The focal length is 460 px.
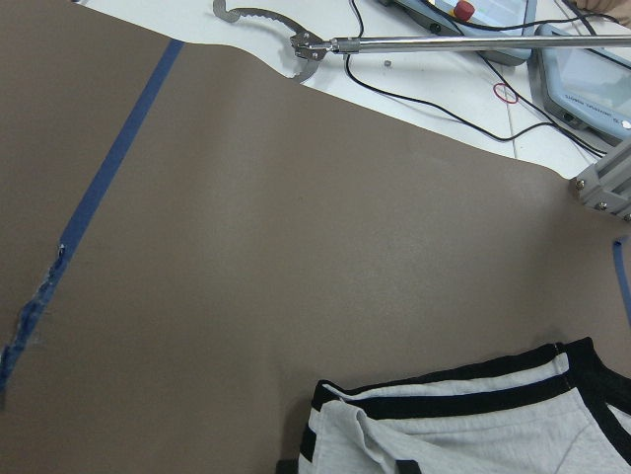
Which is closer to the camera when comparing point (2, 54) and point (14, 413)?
point (14, 413)

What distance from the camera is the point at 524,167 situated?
0.412 meters

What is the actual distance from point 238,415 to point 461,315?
0.531 ft

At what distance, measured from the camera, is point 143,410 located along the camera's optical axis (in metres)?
0.221

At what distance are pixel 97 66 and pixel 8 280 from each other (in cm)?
17.0

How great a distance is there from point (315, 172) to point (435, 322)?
134 mm

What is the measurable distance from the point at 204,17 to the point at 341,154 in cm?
32.6

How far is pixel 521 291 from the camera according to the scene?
336mm

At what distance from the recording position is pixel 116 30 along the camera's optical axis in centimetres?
34.8

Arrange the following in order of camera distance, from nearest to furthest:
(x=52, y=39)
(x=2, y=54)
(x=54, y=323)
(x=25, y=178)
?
(x=54, y=323), (x=25, y=178), (x=2, y=54), (x=52, y=39)

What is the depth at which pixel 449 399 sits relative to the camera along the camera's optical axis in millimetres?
272

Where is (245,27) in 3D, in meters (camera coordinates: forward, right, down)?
(0.569, -0.088, -0.263)

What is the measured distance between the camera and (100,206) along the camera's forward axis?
0.882ft

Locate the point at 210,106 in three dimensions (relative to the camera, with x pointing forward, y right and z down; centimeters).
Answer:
(33.7, -7.7, -9.8)

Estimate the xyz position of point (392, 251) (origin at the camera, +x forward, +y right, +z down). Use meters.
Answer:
(0.319, 0.054, 0.008)

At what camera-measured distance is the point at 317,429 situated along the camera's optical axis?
22.7 centimetres

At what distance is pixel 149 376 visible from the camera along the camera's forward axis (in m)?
0.229

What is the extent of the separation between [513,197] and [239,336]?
26.5 centimetres

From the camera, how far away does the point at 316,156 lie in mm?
344

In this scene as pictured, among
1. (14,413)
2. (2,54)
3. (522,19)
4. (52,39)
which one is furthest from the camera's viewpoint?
(522,19)

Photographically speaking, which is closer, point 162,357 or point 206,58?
point 162,357

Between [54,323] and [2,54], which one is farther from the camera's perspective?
[2,54]

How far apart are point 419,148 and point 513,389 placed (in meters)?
0.200
